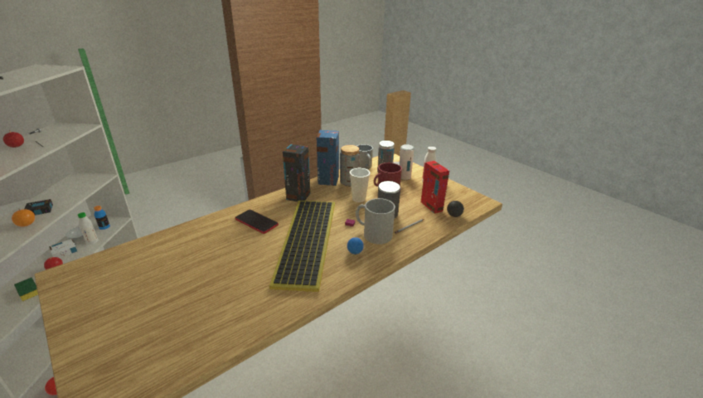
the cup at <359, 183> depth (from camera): 4 ft
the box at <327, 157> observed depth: 5 ft
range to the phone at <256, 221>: 4 ft
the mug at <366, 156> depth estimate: 5 ft
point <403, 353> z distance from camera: 6 ft
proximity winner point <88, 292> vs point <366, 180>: point <88, 292>
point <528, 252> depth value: 9 ft
